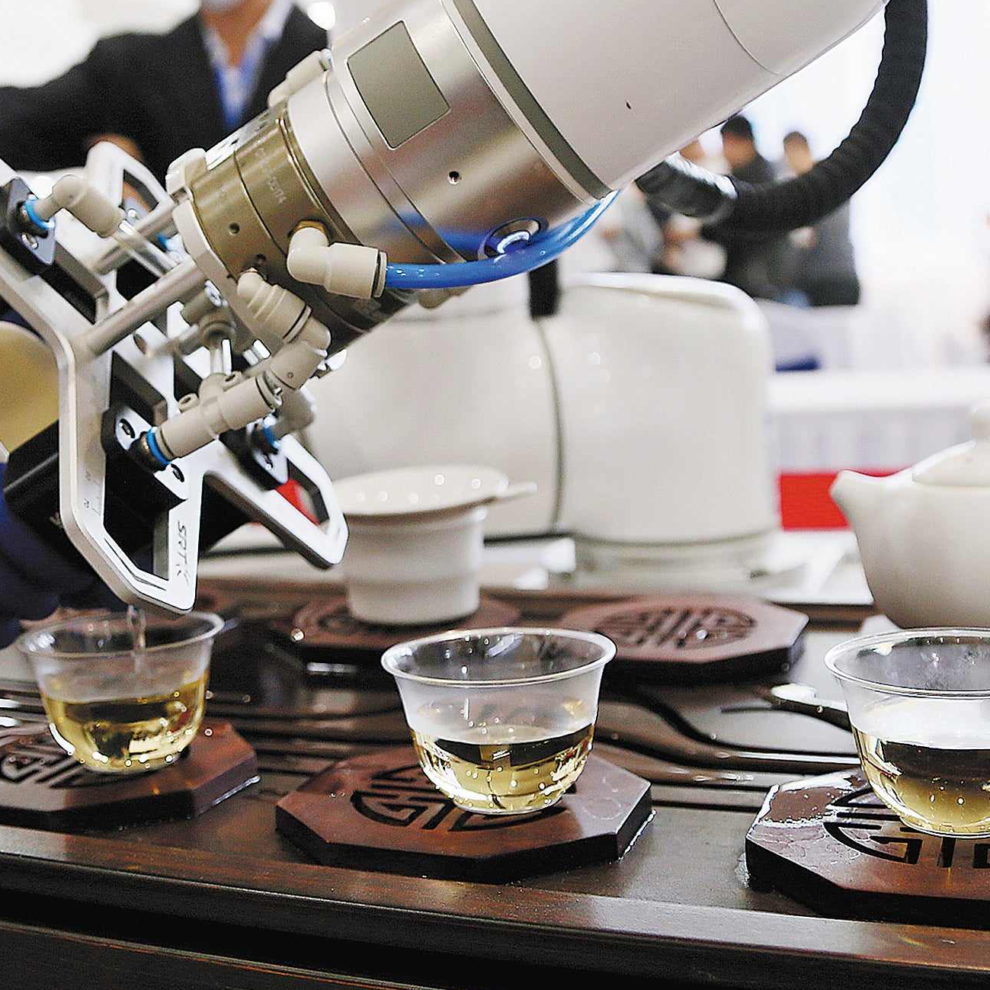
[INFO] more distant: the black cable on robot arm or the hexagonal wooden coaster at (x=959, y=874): the black cable on robot arm
